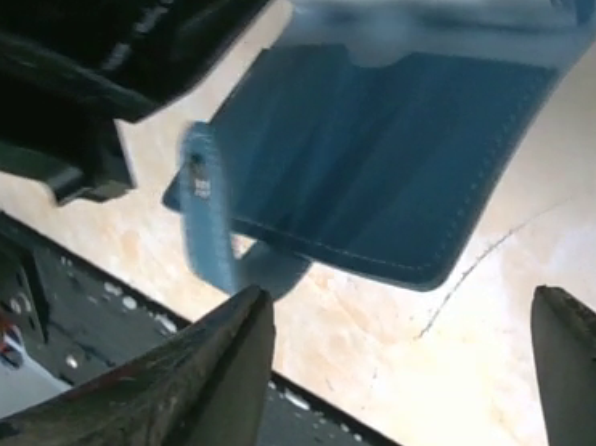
the depth at pixel (216,82) (centimetres)? Roughly is fine. Format: JSON
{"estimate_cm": 27}
What distance is pixel (413,98) from the camera at (centimetres)? Roughly is fine. Format: JSON
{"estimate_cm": 16}
depth of pixel (217,302)
Measure in centimetres. Roughly is fine. Format: JSON
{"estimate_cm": 34}
How far are pixel (106,225) and pixel (413,98) from each other (centimetres)? Roughly is fine. Format: JSON
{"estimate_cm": 26}
In the actual world, pixel (490,313) is how far from pixel (103,56) (centimetres)? Roughly is fine. Format: JSON
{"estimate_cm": 14}
Taking 11 cm as the threshold, is pixel (103,56) beyond it from the camera? Format: JSON
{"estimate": true}
depth from camera for pixel (106,225)
Measure in centimetres. Roughly is fine. Format: JSON
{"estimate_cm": 39}
What distance separates pixel (57,379) from the camera (centimetres)? Roughly is fine. Format: JSON
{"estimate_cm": 52}
